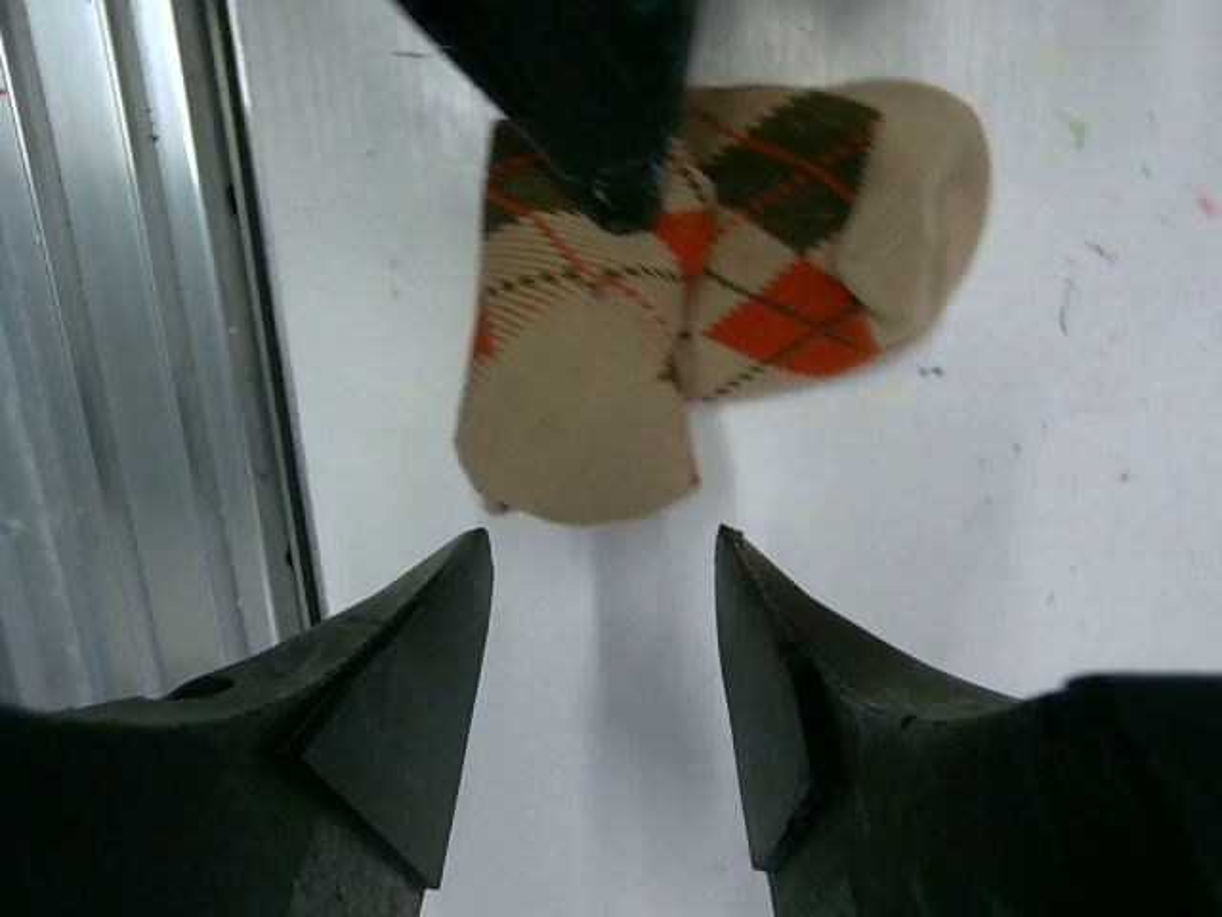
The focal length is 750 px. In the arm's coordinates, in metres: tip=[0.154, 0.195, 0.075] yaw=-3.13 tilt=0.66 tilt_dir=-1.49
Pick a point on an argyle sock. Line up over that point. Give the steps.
Argyle sock: at (569, 438)
Where the gripper would land: (604, 532)
Error right in the image: about -0.007 m
Error up in the image: about 0.020 m
Image right, in the arm's axes = (cos(yaw), sin(yaw)) = (cos(-3.13), sin(-3.13)) = (-1.000, -0.012)
Image up, in the arm's axes = (-sin(yaw), cos(yaw)) = (0.012, -1.000)
Move = error right * image right + error up * image up = -0.007 * (-1.000, -0.012) + 0.020 * (0.012, -1.000) = (0.007, -0.020) m
New position = tip + move = (0.154, 0.195) + (0.007, -0.020) = (0.161, 0.175) m
Length of the move = sqrt(0.007^2 + (-0.020)^2) = 0.021 m
Lined up already (within 0.02 m)? 0.021 >= 0.02, so no
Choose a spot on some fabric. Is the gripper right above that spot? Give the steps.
Fabric: at (812, 239)
Where the gripper would land: (604, 532)
Error right in the image: about 0.047 m
Error up in the image: about 0.061 m
Image right, in the arm's axes = (cos(yaw), sin(yaw)) = (cos(-3.13), sin(-3.13)) = (-1.000, -0.012)
Image up, in the arm's axes = (-sin(yaw), cos(yaw)) = (0.012, -1.000)
Move = error right * image right + error up * image up = 0.047 * (-1.000, -0.012) + 0.061 * (0.012, -1.000) = (-0.046, -0.062) m
New position = tip + move = (0.154, 0.195) + (-0.046, -0.062) = (0.108, 0.133) m
Length of the move = sqrt((-0.046)^2 + (-0.062)^2) = 0.077 m
Lined up (within 0.02 m)? 0.077 >= 0.02, so no
